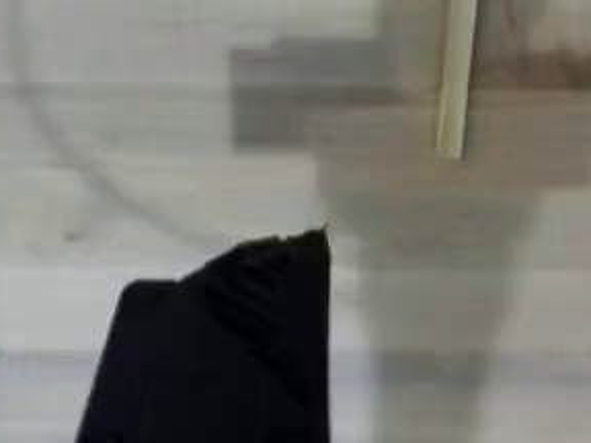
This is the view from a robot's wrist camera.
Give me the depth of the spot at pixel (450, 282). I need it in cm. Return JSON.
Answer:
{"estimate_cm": 37.4}
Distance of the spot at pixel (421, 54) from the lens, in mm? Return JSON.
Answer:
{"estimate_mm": 332}
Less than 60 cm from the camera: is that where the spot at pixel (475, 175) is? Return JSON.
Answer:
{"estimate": true}
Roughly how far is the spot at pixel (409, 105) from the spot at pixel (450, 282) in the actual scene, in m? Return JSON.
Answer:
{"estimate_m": 0.094}
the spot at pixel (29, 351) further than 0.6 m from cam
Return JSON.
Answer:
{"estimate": false}
